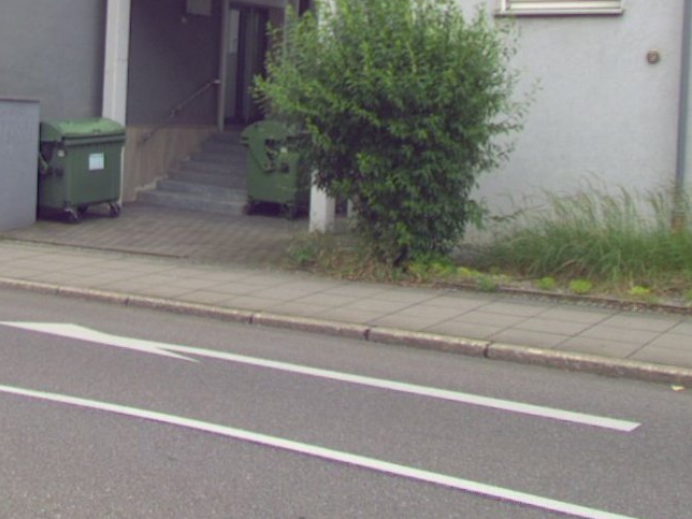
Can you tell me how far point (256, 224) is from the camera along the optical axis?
51.8 feet

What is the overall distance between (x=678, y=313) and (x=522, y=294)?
131 centimetres

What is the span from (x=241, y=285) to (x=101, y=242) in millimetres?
3553

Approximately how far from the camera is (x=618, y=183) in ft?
41.4

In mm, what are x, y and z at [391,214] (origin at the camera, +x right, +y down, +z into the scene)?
(424, -443, 11085)

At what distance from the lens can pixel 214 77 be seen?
63.8ft

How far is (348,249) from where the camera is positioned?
11.0m

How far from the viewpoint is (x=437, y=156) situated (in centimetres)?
1077

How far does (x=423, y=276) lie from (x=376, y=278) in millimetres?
487

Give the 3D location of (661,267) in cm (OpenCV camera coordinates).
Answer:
(278, 2, 1067)

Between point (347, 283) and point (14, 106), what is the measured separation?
6.00 meters

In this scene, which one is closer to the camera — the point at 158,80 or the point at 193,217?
the point at 193,217

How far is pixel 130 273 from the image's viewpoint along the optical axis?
11557 mm

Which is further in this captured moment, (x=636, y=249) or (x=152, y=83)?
(x=152, y=83)

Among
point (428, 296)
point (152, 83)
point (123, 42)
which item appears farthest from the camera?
point (152, 83)

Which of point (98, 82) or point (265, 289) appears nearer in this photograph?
point (265, 289)

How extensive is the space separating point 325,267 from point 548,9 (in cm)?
411

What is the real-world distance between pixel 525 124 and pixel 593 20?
53.1 inches

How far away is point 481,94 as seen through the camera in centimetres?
1086

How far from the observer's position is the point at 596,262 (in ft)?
35.2

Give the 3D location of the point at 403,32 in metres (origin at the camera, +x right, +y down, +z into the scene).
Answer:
(0.56, -2.18, 10.76)

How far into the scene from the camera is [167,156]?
18.2 meters

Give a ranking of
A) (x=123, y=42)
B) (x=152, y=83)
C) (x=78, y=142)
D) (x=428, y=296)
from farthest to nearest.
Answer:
(x=152, y=83) > (x=123, y=42) > (x=78, y=142) > (x=428, y=296)
